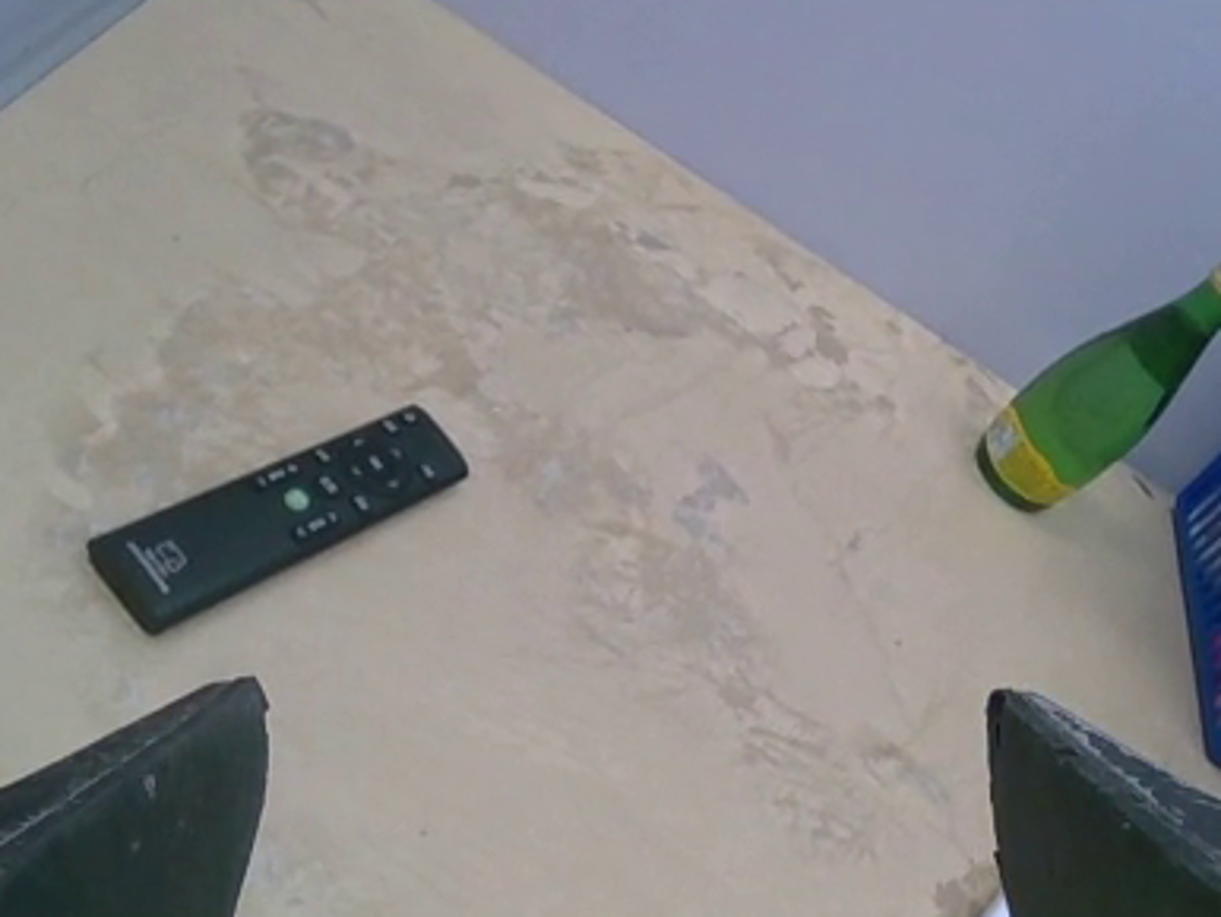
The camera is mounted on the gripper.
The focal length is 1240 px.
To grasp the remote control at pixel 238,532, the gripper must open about 3.6 cm.
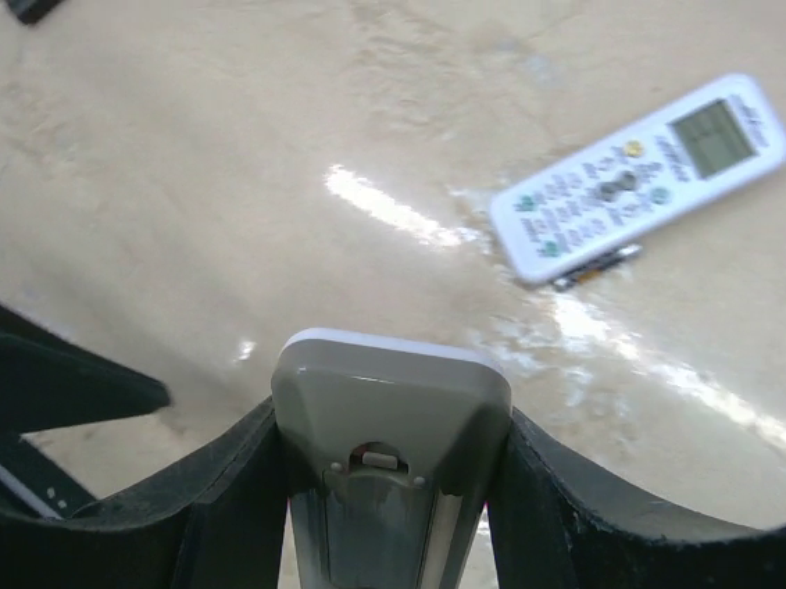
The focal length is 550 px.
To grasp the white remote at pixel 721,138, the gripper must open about 4.8 cm.
